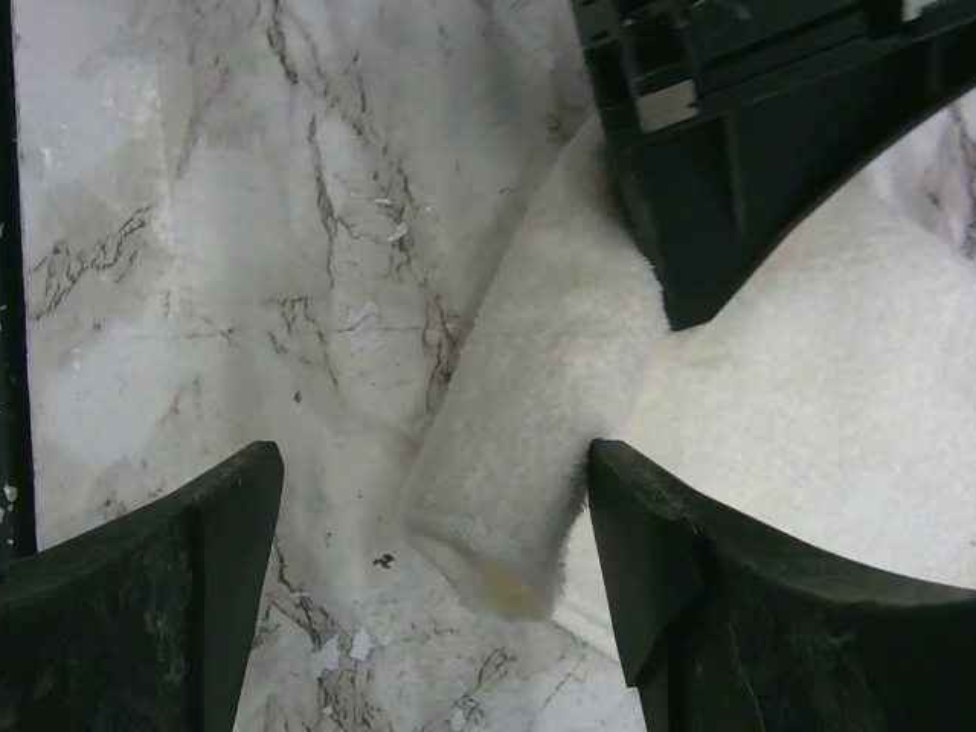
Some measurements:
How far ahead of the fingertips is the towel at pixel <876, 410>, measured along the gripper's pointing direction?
That'd be 3.9 cm.
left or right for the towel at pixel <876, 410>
It's right for the towel at pixel <876, 410>.
